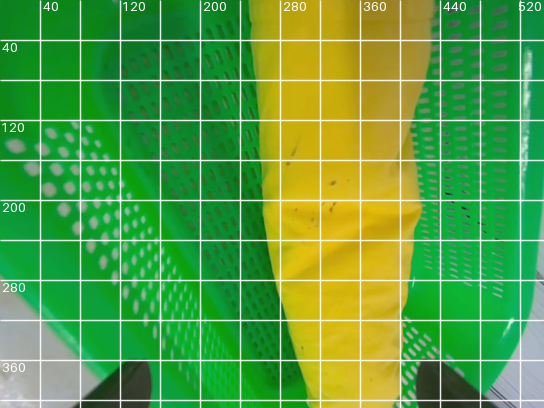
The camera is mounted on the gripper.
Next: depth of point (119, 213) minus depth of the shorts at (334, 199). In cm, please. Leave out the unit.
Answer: -2.2
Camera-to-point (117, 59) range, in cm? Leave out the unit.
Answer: 14.6
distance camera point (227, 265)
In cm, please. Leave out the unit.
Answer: 21.2
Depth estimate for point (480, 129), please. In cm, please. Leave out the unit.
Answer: 19.7
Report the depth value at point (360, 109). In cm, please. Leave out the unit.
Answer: 14.8
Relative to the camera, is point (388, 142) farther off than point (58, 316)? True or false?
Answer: True.
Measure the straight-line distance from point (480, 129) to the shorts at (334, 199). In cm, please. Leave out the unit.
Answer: 12.2
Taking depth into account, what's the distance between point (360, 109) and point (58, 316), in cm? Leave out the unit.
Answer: 15.1
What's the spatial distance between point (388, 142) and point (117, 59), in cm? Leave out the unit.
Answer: 14.8
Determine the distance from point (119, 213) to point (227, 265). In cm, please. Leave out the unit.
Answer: 9.1
